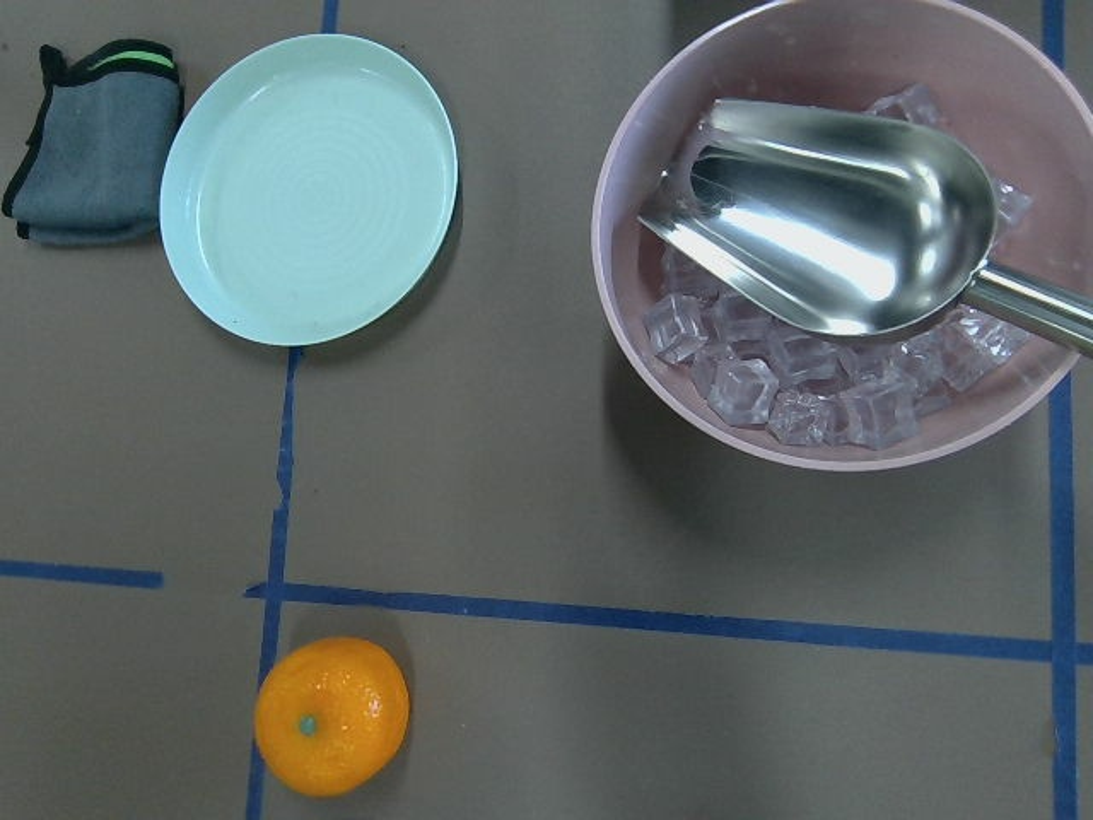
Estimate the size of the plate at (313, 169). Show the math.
Actual size ~ 18.8 cm
Opposite edges: (309, 36), (309, 342)
Size in pixels = 342 - 36 = 306 px
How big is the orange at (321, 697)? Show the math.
Actual size ~ 7.1 cm
Opposite edges: (294, 651), (368, 775)
Size in pixels = sqrt((368 - 294)**2 + (775 - 651)**2) = 144 px
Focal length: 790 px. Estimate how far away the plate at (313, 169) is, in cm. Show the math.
Distance from the camera = focal length * actual size / size in pixels = 790 * 18.8 / 306 = 48.5 cm
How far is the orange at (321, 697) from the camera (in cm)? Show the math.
Distance from the camera = focal length * actual size / size in pixels = 790 * 7.1 / 144 = 39.0 cm
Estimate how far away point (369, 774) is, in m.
0.39
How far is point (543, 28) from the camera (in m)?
0.46
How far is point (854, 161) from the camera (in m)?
0.34
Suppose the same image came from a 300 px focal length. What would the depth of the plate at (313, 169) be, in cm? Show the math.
Distance from the camera = focal length * actual size / size in pixels = 300 * 18.8 / 306 = 18.4 cm
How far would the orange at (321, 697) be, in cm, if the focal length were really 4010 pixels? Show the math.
Distance from the camera = focal length * actual size / size in pixels = 4010 * 7.1 / 144 = 197.7 cm
